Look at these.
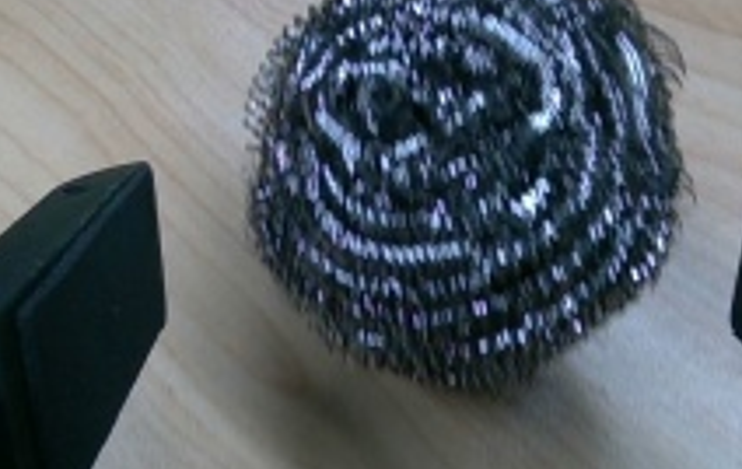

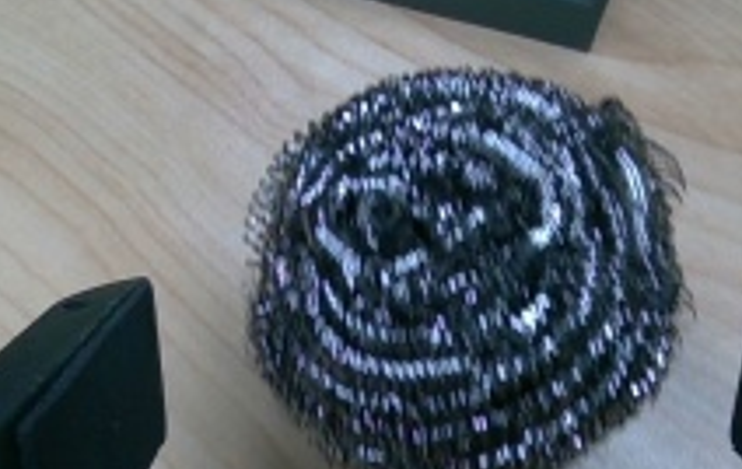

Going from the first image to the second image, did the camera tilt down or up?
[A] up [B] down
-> A
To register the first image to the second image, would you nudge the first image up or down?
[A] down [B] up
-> A
